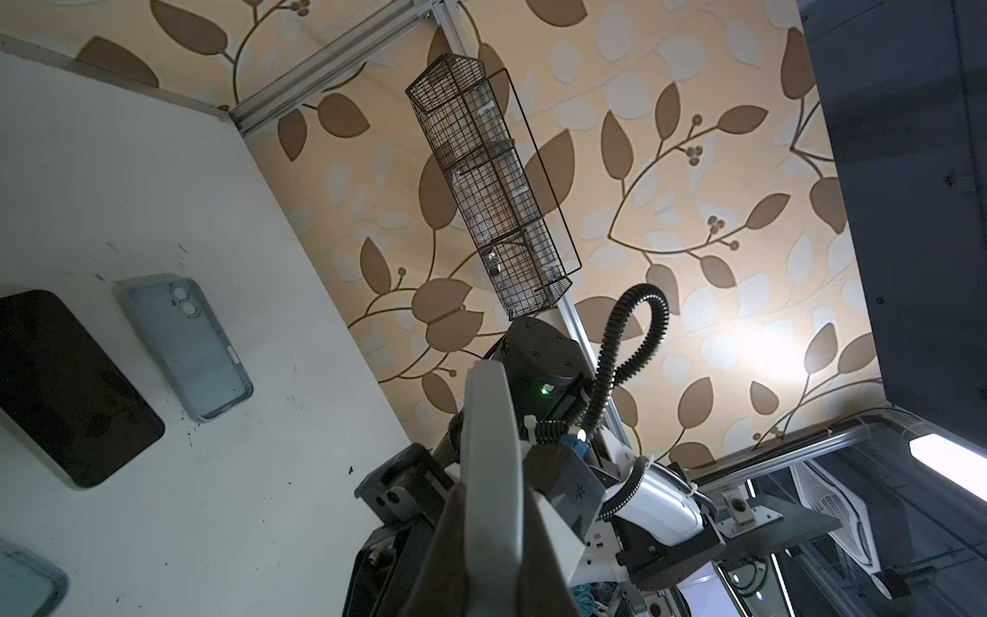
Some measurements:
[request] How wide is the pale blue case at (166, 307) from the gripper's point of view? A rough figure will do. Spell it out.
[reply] Eight centimetres
